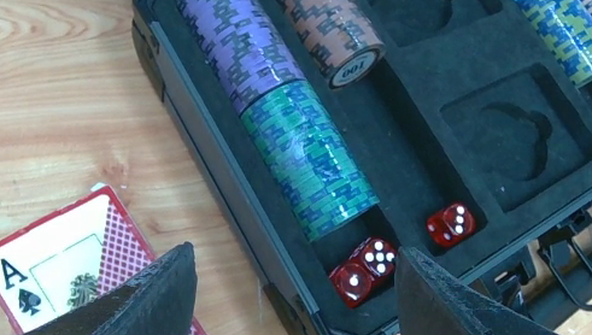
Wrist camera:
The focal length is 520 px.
From the camera's viewpoint, the farther of the red card deck @ 63,264 and the point at 105,31 is the point at 105,31.
Relative to the camera, the point at 125,27 is deeper than the point at 351,297 by 7 centimeters.
A straight line from the point at 343,211 to the red card deck @ 63,264 would be 13 centimeters long.
Measured in 3D, the distance from the point at 245,74 to the point at 125,27 is 11 centimeters.
The camera is separated from the point at 475,198 by 27 centimeters.
The Euclidean distance from the point at 475,198 to the point at 351,297 measures 9 centimeters.
